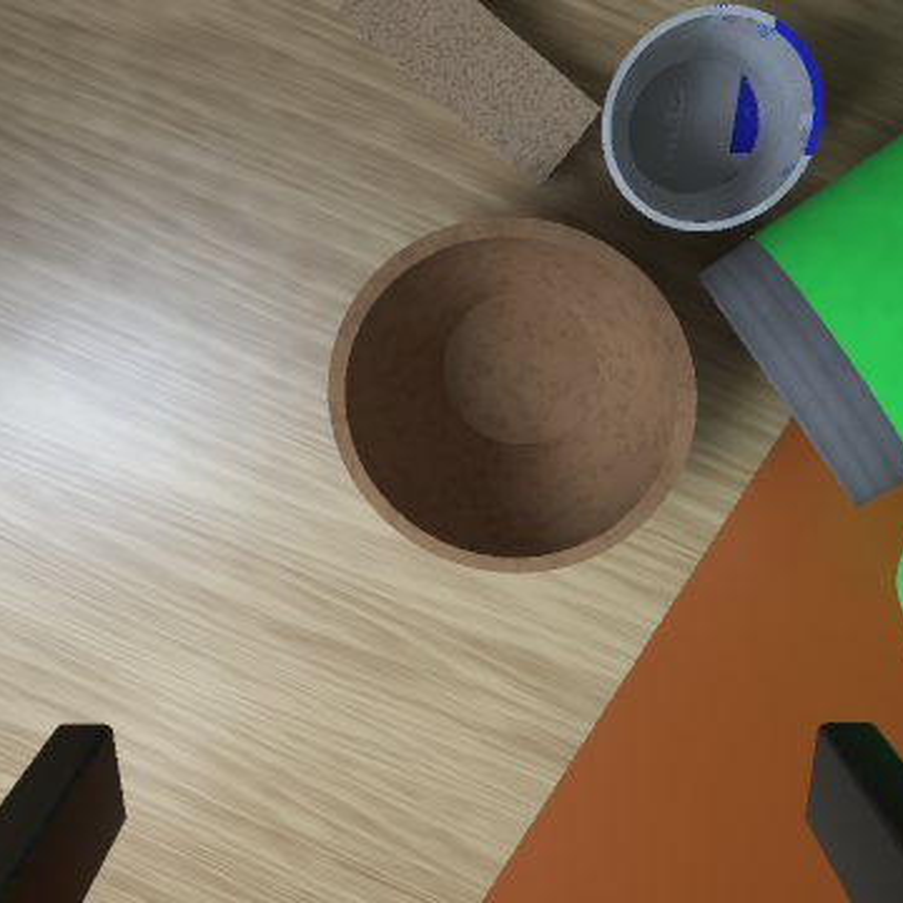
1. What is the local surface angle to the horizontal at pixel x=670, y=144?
About 0 degrees.
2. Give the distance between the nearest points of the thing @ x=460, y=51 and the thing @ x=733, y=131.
About 0.4 centimeters.
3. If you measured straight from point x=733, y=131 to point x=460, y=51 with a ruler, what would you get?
About 7.5 centimeters.
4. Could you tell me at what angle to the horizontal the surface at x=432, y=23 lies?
About 0 degrees.
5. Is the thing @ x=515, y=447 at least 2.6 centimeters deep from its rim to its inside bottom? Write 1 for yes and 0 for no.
1
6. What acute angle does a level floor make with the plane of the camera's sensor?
About 22 degrees.
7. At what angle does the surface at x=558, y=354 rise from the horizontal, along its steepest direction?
About 0 degrees.
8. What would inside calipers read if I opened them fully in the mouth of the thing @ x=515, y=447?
About 8.5 centimeters.
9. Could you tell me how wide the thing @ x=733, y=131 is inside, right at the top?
About 4.3 centimeters.
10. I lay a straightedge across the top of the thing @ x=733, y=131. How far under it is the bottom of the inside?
About 4.0 centimeters.
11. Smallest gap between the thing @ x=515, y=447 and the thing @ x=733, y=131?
About 1.0 centimeters.
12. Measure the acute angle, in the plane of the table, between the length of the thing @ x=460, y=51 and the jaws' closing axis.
About 39 degrees.
